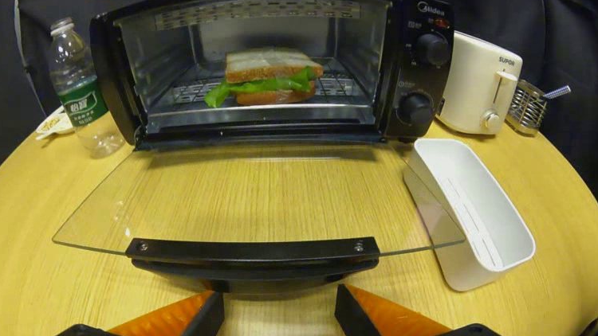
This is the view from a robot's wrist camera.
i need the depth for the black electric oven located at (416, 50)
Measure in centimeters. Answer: 18.5
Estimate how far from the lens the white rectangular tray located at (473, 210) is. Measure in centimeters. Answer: 19.6
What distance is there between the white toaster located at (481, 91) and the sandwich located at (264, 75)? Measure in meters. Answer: 0.269
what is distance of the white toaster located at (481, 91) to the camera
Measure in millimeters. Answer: 254
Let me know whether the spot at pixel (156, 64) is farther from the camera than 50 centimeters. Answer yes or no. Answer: no
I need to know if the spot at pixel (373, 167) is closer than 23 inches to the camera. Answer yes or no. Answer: yes
